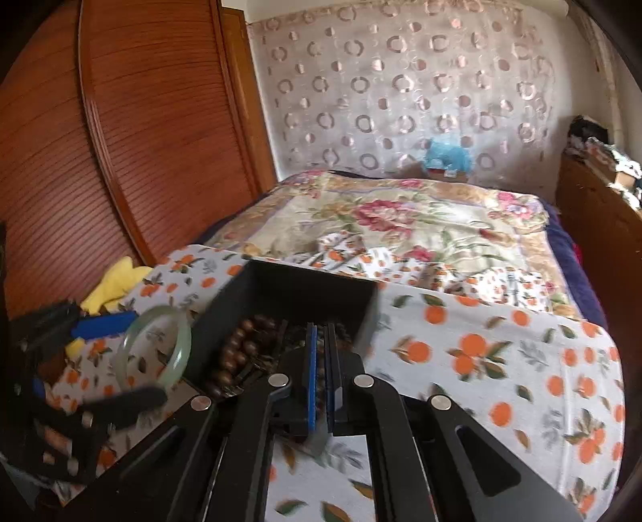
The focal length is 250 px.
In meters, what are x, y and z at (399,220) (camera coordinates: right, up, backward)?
(0.302, 0.191, -0.898)

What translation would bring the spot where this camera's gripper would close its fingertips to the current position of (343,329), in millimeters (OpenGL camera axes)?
(20, -15, -82)

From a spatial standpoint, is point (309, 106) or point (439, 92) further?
point (309, 106)

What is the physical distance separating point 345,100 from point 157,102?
4.616 feet

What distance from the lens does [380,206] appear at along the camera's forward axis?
3.353ft

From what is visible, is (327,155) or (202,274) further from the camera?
(327,155)

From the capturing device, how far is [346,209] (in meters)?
1.041

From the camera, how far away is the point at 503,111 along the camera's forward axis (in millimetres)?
1082

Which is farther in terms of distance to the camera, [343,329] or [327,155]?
[327,155]

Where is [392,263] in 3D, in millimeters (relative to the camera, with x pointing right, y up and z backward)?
(211, 22, -696)

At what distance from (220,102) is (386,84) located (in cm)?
119.4

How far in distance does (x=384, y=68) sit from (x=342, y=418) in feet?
6.477

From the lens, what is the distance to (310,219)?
1.016 m

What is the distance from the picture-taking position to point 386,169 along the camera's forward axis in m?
1.819

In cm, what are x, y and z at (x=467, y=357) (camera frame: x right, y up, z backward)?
(12.4, -7.3, -17.2)

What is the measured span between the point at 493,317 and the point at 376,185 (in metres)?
1.107

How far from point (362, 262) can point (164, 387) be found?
22.95 inches

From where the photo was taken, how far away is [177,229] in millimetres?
875

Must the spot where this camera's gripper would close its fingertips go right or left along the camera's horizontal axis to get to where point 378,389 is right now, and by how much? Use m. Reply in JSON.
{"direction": "right", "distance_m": 0.019}

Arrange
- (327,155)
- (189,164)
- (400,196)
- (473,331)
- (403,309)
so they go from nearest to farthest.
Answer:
(473,331)
(403,309)
(189,164)
(400,196)
(327,155)

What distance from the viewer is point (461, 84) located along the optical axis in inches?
44.55

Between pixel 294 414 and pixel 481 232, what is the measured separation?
94.1cm

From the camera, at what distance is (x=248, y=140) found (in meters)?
1.122

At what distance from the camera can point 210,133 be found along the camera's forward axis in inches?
35.74

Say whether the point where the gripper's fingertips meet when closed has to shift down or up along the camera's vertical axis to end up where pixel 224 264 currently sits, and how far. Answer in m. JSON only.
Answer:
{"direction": "up", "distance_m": 0.046}

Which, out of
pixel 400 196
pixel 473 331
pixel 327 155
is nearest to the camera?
pixel 473 331

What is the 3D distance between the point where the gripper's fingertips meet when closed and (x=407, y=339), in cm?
10.6
